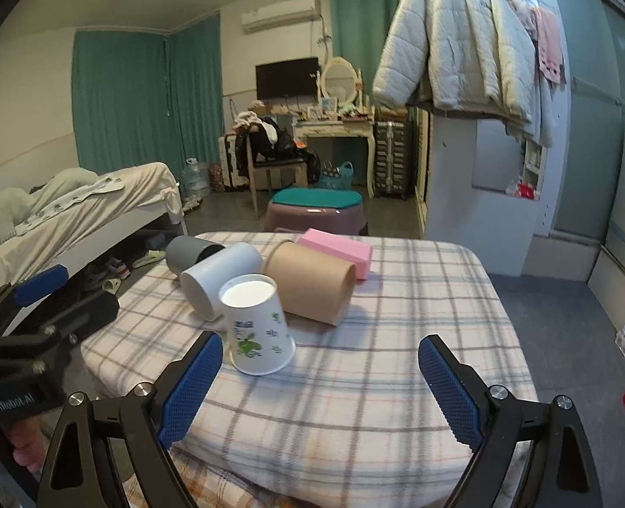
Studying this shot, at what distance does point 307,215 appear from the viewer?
0.813 m

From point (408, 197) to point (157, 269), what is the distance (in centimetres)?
231.8

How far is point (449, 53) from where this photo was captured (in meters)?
0.657

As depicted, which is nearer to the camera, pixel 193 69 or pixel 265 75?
pixel 265 75

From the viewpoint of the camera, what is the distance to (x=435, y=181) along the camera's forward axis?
109.9cm

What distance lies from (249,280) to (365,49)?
2.812 metres

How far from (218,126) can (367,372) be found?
11.594 ft

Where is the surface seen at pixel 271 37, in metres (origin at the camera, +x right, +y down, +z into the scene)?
(-0.489, -2.450, 2.240)

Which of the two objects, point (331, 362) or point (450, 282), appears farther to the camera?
point (450, 282)

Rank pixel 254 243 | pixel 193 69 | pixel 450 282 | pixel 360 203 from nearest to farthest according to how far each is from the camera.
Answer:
pixel 450 282
pixel 254 243
pixel 360 203
pixel 193 69

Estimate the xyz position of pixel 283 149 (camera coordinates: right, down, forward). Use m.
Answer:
(-0.212, -0.760, 1.824)

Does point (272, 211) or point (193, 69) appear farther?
point (193, 69)

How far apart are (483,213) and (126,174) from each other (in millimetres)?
2107

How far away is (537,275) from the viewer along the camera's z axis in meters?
1.139

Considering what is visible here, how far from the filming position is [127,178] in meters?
1.326

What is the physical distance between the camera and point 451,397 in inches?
2.88

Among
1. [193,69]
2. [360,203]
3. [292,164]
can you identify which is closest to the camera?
[360,203]

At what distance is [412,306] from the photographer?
31.8cm

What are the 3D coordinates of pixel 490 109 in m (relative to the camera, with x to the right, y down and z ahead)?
(0.678, -0.568, 0.743)

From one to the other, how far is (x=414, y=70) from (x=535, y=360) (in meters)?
1.205

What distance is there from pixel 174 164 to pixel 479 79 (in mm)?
3828

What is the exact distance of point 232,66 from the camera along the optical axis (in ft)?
8.345

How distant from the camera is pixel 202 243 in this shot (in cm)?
36.4
